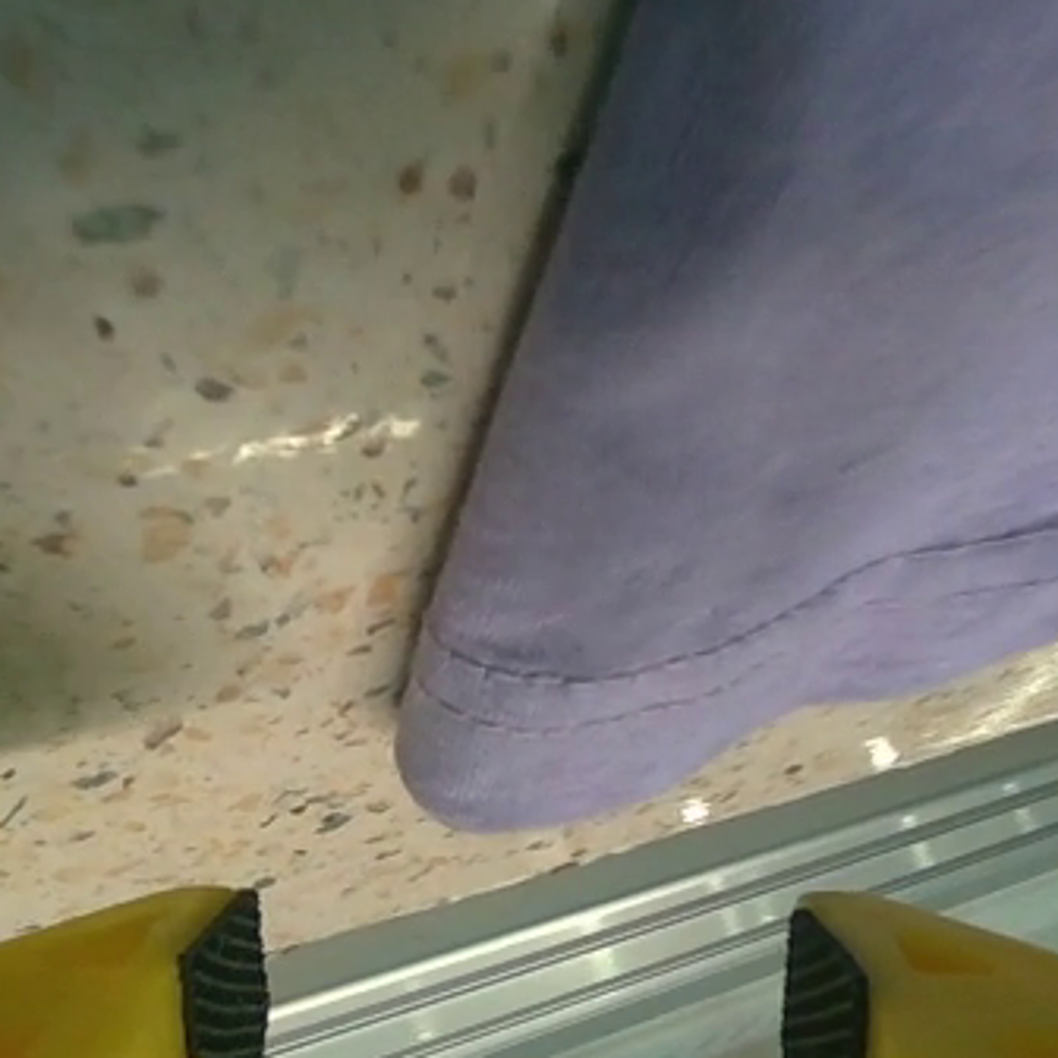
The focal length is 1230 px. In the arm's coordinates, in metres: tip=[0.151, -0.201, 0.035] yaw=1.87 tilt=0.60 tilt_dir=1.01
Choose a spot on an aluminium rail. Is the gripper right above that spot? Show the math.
Aluminium rail: at (817, 832)
Spot straight below the gripper: (427, 742)
Gap right in the picture ≈ 0.063 m
Gap up in the picture ≈ -0.095 m
Picture right, in the arm's axes = (cos(yaw), sin(yaw)) = (cos(1.87), sin(1.87)) = (-0.295, 0.956)
Picture up, in the arm's axes = (-sin(yaw), cos(yaw)) = (-0.956, -0.295)
Move = gap right * picture right + gap up * picture up = 0.063 * (-0.295, 0.956) + (-0.095) * (-0.956, -0.295) = (0.072, 0.088) m
New position = tip + move = (0.151, -0.201) + (0.072, 0.088) = (0.223, -0.113) m
Length of the move = sqrt(0.072^2 + 0.088^2) = 0.114 m
Lined up (within 0.02 m)? 0.114 >= 0.02, so no
